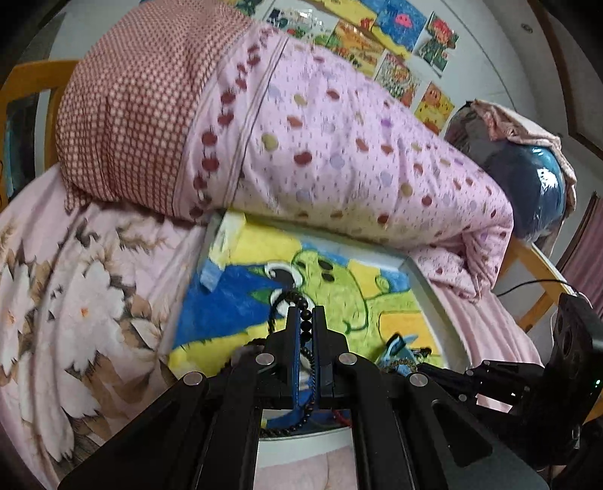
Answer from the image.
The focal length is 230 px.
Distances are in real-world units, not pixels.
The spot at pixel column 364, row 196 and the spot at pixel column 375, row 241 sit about 0.120 meters from each other.
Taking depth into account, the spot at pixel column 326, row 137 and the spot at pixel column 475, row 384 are 0.292 meters apart.
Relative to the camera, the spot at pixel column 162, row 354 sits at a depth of 0.139 meters.
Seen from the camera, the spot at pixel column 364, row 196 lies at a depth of 0.268 meters.
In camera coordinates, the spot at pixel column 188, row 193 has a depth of 0.226 meters.
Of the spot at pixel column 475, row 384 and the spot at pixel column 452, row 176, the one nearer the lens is the spot at pixel column 475, row 384.
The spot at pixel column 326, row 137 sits 0.240 meters from the camera.
